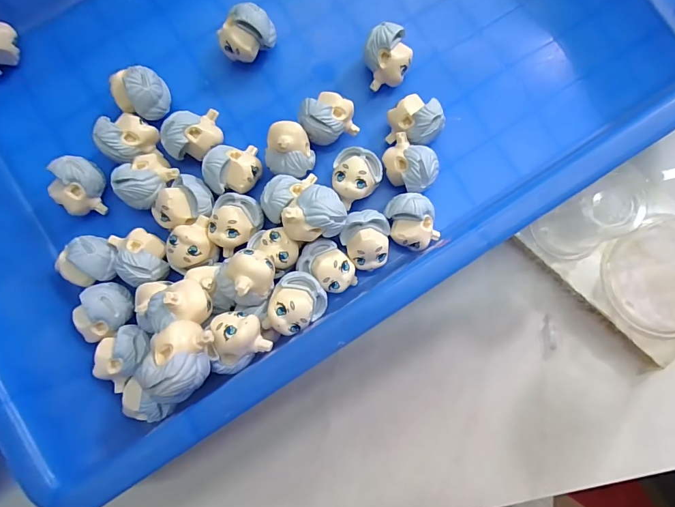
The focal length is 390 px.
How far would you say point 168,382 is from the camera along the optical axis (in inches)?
5.44

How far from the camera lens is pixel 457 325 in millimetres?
197

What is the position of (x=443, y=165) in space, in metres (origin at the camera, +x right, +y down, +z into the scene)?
(0.057, -0.047, 0.205)

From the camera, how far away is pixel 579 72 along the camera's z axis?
0.662 feet

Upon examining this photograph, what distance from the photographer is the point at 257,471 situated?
0.640 feet

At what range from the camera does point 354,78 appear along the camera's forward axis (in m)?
0.210

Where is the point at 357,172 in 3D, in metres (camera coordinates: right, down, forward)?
(0.010, -0.037, 0.180)

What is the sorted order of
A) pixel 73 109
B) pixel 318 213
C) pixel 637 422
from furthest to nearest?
pixel 73 109, pixel 637 422, pixel 318 213

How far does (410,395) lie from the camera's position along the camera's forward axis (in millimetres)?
194

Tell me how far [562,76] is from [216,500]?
0.280 meters

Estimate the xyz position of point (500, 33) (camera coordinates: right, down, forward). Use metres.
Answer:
(0.088, -0.118, 0.207)

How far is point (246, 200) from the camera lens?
0.190 m

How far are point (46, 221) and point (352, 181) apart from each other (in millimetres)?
164

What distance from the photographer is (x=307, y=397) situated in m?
0.194

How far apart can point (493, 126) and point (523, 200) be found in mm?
82

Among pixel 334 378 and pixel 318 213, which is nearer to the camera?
pixel 318 213

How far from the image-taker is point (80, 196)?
194 millimetres

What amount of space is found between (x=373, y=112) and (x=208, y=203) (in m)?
0.099

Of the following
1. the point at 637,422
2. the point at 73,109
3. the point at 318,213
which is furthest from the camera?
the point at 73,109

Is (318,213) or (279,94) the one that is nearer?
(318,213)

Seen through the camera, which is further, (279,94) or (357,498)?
(279,94)

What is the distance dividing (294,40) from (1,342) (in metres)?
0.194

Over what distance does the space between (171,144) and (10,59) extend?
0.105m
